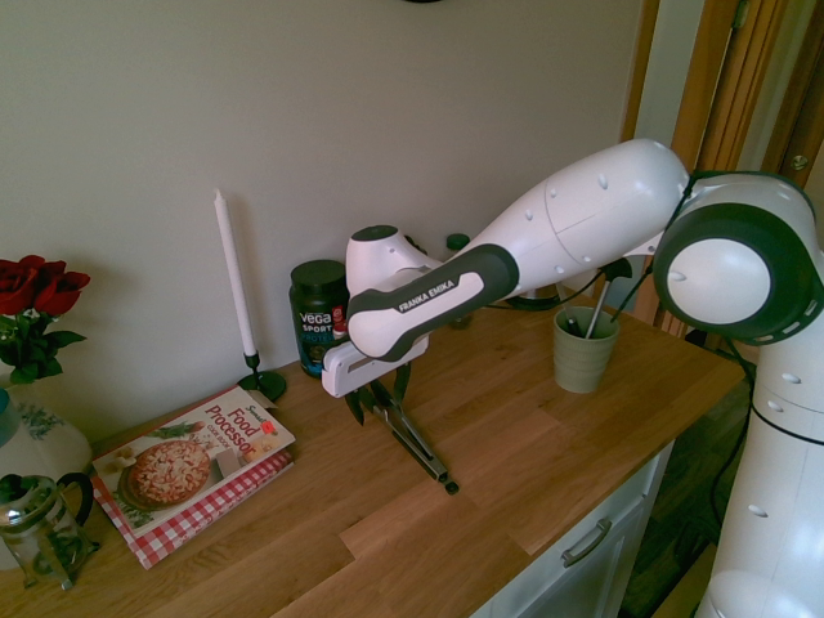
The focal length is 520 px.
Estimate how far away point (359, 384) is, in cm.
83.2
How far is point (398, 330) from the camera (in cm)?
62.4
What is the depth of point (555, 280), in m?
0.552
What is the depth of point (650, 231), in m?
0.475
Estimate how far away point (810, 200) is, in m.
0.465
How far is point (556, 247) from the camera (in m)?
0.518
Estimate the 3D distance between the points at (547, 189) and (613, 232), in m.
0.080
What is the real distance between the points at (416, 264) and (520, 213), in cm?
20.8
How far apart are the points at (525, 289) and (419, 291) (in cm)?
12.0
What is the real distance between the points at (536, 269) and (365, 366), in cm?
37.5
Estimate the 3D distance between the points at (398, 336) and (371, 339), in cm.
3.7
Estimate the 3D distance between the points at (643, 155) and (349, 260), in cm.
41.4
